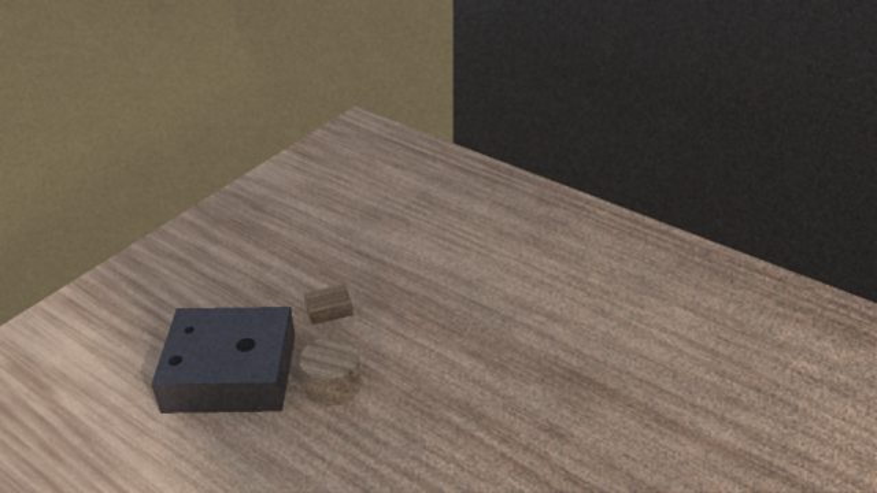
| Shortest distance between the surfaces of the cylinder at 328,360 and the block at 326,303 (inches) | 1.7 |
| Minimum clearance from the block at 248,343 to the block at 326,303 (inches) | 0.6 |
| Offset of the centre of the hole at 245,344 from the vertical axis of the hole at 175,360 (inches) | 1.8 |
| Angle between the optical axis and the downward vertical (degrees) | 51 |
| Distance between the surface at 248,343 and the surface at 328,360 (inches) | 2.3 |
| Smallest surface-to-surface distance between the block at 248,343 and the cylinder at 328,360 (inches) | 0.5 |
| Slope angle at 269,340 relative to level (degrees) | 0 |
